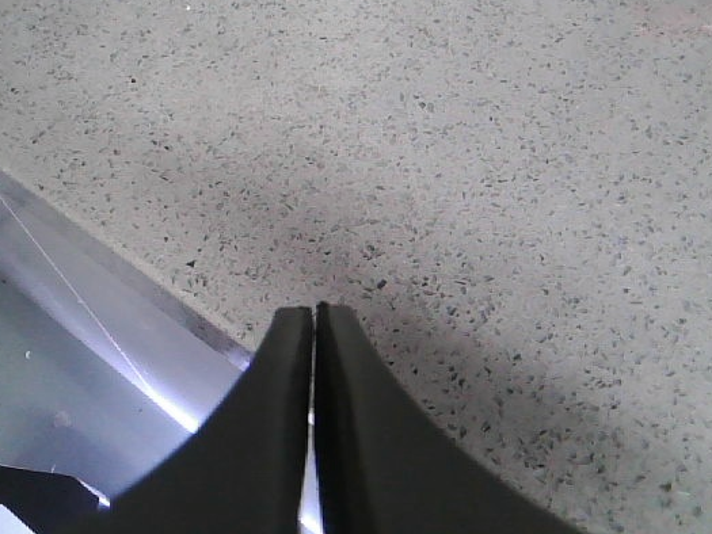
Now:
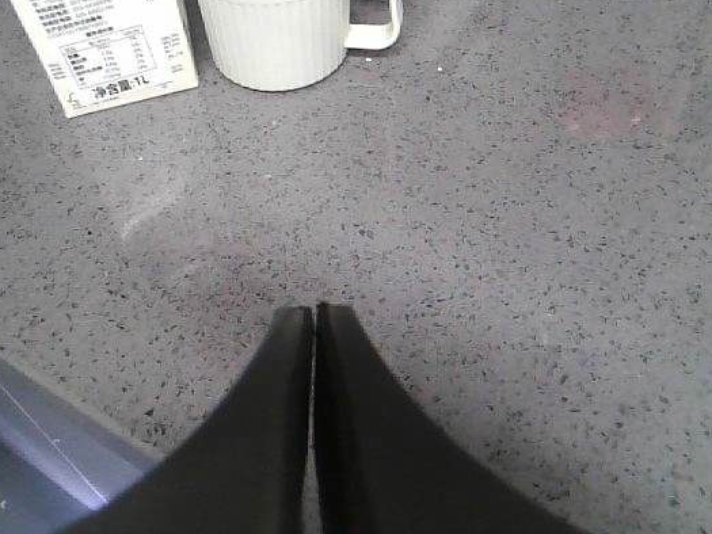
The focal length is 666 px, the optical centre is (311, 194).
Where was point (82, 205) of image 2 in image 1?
[126, 51]
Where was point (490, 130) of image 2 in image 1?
[572, 7]
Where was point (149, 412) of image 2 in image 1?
[191, 263]
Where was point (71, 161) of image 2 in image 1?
[115, 5]
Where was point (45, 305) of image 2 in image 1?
[87, 149]
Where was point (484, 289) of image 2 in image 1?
[550, 173]
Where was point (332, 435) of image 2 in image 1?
on the gripper
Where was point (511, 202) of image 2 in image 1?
[588, 86]
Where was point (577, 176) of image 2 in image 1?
[663, 64]
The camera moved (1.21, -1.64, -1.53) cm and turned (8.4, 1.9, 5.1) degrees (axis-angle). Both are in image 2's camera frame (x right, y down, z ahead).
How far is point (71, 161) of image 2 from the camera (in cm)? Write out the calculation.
In image 1: (115, 5)
Lens distortion: small
Corrected for the turn = (115, 5) rotated by (-8.4, -1.9, -5.1) degrees = (85, 124)
Disparity in y = 124 - 161 = -37 px
Pixels from centre = 124 - 194 = -70 px
Depth = (focal length · move down - pixels from centre · move ahead) / disparity = (666 · (-1.64) - (-70) · (-1.53)) / (-37) = (-1092.24 - 107.1) / (-37) = -1199.34 / (-37) = 32.4 cm
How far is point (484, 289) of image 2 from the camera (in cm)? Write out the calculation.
In image 1: (550, 173)
Lens distortion: small
Corrected for the turn = (550, 173) rotated by (-8.4, -1.9, -5.1) degrees = (528, 250)
Disparity in x = 528 - 484 = 44 px
Pixels from centre = 528 - 311 = 217 px
Depth = (focal length · move right - pixels from centre · move ahead) / disparity = (666 · 1.21 - 217 · (-1.53)) / 44 = (805.86 - (-332.01)) / 44 = 1137.87 / 44 = 25.9 cm
